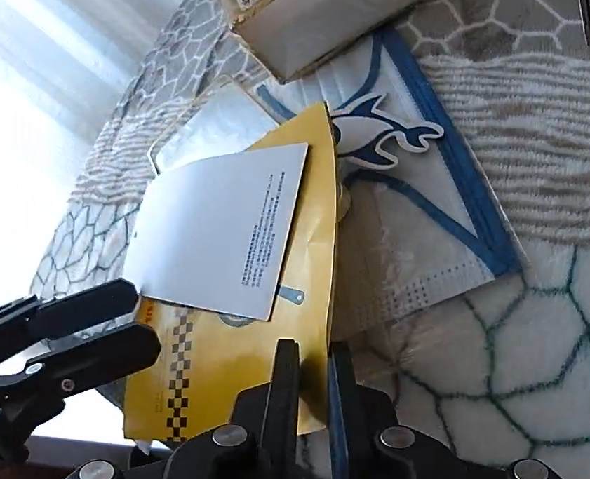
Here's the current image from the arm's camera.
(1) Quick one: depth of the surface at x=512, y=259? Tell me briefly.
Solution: I'd estimate 12.9 cm.
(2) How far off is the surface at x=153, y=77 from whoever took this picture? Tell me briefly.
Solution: It's about 36.3 cm away.
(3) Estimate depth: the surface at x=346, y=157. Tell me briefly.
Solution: Close to 17.9 cm.
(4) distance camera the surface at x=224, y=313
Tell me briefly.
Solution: I'd estimate 16.3 cm.
